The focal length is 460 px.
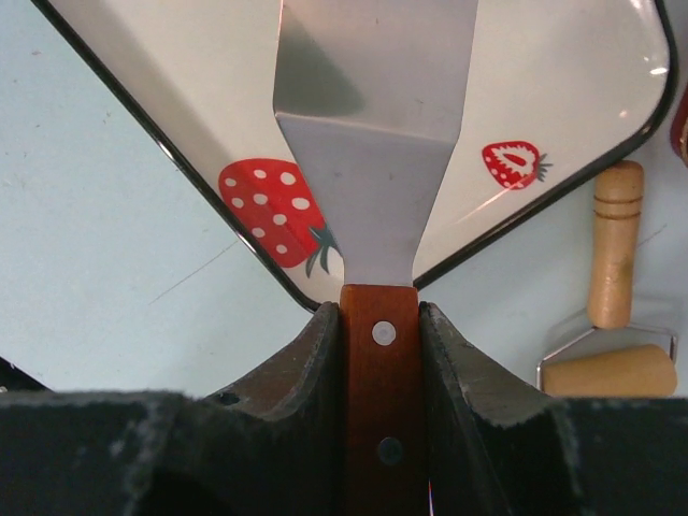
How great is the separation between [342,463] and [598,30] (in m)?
0.27

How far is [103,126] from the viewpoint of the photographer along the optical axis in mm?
259

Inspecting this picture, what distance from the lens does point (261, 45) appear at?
0.806 ft

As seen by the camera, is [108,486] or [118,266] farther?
[118,266]

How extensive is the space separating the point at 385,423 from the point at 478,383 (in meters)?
0.04

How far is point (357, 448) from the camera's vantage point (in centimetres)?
10.9

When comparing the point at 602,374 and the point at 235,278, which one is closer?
the point at 235,278

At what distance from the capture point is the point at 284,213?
0.924 feet

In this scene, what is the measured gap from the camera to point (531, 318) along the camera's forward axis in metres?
0.33

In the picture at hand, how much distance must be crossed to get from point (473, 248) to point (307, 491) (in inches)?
9.23

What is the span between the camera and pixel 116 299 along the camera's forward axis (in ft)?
0.98

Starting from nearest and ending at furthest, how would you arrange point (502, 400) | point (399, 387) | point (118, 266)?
point (502, 400), point (399, 387), point (118, 266)

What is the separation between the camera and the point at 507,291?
320 mm

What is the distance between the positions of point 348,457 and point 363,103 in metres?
0.09

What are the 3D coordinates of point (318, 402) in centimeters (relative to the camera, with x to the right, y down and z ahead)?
(-0.5, 2.7, 8.8)

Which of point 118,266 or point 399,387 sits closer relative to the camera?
point 399,387

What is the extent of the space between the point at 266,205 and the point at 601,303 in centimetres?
23.5

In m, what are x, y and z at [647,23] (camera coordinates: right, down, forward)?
(0.171, -0.133, 0.245)

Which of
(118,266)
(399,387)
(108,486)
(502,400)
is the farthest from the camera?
(118,266)

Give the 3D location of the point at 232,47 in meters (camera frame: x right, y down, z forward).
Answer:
(-0.057, -0.109, 0.245)

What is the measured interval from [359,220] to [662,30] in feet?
0.79

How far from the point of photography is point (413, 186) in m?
0.13

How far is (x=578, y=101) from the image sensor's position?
267 millimetres
